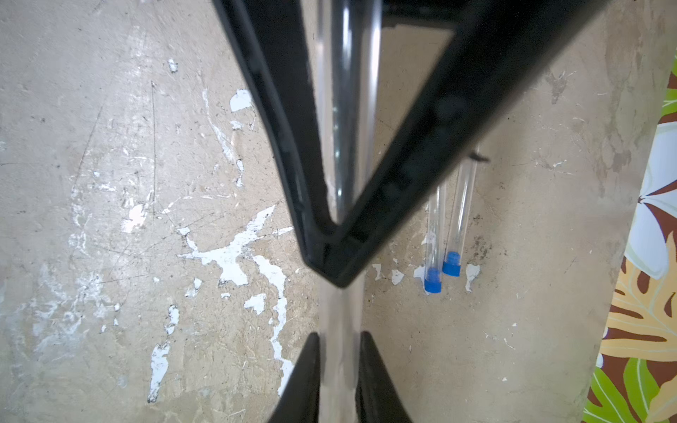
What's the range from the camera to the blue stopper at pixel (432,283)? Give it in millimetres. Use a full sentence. The blue stopper at pixel (432,283) has a depth from the camera of 230 millimetres.
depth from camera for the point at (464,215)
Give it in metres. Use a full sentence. Looking through the camera, the point at (464,215) is about 0.25 metres away.
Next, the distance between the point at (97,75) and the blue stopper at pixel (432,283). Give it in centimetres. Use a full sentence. Measured in 3D, the distance from the point at (97,75) to the blue stopper at pixel (432,283) is 29 centimetres.
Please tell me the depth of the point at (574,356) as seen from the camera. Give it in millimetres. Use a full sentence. The depth of the point at (574,356) is 365 millimetres.
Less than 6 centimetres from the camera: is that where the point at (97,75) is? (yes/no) No.
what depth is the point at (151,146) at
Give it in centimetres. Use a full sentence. The point at (151,146) is at a depth of 15 centimetres.
